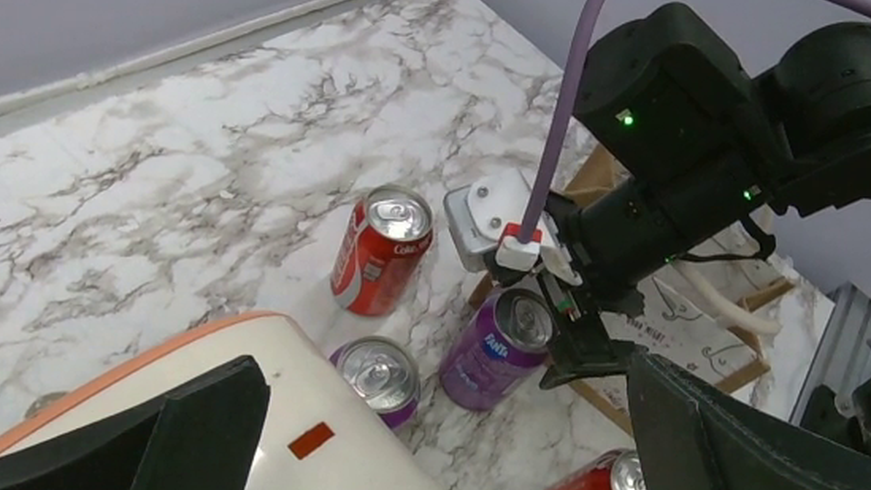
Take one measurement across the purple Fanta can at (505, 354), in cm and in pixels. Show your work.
True size ≈ 6.0 cm
Opposite edges: (466, 326), (529, 372)
Apparent size = √((529 − 466)² + (372 − 326)²) = 78 px
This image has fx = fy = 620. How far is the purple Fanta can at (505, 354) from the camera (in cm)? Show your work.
Distance from the camera = focal length × true size ÷ apparent size = 620 × 6.0 ÷ 78 = 47.7 cm
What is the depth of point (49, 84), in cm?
55.0
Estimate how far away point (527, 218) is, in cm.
30.5
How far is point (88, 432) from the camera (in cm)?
9.5
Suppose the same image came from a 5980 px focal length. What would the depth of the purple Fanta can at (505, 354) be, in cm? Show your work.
Distance from the camera = focal length × true size ÷ apparent size = 5980 × 6.0 ÷ 78 = 460.0 cm
